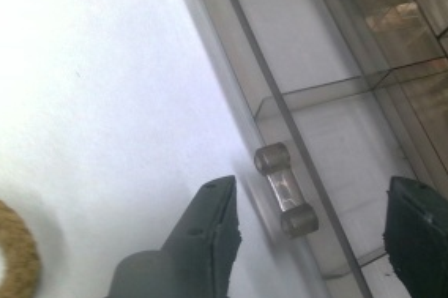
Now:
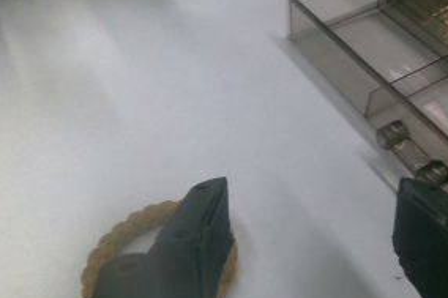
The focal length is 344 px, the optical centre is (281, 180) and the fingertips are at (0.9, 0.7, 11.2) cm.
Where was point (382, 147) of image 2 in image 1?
[258, 169]
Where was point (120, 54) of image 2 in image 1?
out of view
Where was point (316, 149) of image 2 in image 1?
[185, 146]
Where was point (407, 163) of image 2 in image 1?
[278, 197]
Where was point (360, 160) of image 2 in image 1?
[233, 172]
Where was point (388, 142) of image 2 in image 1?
[264, 168]
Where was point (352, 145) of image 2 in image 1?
[230, 151]
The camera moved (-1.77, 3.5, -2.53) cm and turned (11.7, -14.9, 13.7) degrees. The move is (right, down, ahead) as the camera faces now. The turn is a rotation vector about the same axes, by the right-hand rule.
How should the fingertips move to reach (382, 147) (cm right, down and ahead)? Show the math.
Same point in image 1: (258, 169)
Lens distortion: small
With the camera's turn undone = (258, 169) rotated by (-11.7, 14.9, -13.7) degrees = (355, 235)
Disparity in y = 235 - 147 = 88 px
Pixels from centre = 235 - 180 = 55 px
Depth = (focal length × move down - pixels from centre × move ahead) / disparity = (344 × 3.5 - 55 × (-2.53)) / 88 = (1204 - (-139.15)) / 88 = 1343.15 / 88 = 15.3 cm
Right of the camera = (x - centre x) × depth / focal length = (382 - 281) × 15.3 / 344 = 4.5 cm
Down from the camera = (y - centre y) × depth / focal length = (147 - 180) × 15.3 / 344 = -1.5 cm
Offset = (right, down, depth) - fingertips = (4.5, -1.5, 15.3) - (0.9, 0.7, 11.2) = (3.6, -2.2, 4.1) cm
Would closing now pinch that exact spot? no
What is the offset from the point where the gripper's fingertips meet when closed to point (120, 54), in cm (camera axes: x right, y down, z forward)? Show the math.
Same point in image 1: out of view, so can't triangulate
Estimated depth ≈ 20.7 cm
Right of the camera ≈ -9.8 cm
Down from the camera ≈ -7.7 cm
Offset = (right, down, depth) - fingertips = (-9.8, -7.7, 20.7) - (0.9, 0.7, 11.2) = (-10.7, -8.4, 9.5) cm
Would closing now pinch that exact spot? no
